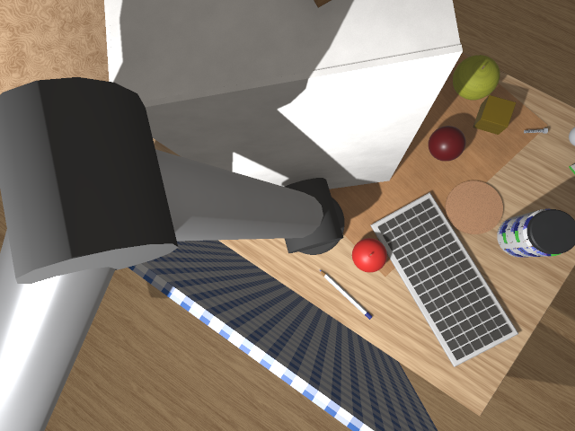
What's the range from the camera to the jar at (538, 233)? (Unit: inches) Answer in JSON. Answer: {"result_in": 25.7}
Can you estimate how far the jar at (538, 233) is from the pencil at (347, 294)? (Unit: inches) Answer in JSON. Answer: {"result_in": 13.4}
The pencil at (347, 294) is how far from the camera? (Unit: inches) Answer in JSON. Answer: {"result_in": 31.8}
Does the camera see the point at (316, 171) at a greater distance than the point at (389, 200)? Answer in JSON. Answer: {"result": false}
Please report how much more distance separates the camera from the point at (384, 106) than from the point at (7, 312). (Unit: inches) Answer in JSON. Answer: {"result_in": 5.8}
What distance separates the point at (384, 106) from the point at (217, 26)? (Unit: inches) Answer in JSON. Answer: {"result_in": 7.1}
Judge whether the point at (217, 26) lies more than 30 inches away from the camera. Answer in JSON. Answer: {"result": false}
Estimate the distance from the camera to the point at (383, 224). (Unit: inches) Answer in JSON. Answer: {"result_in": 31.6}
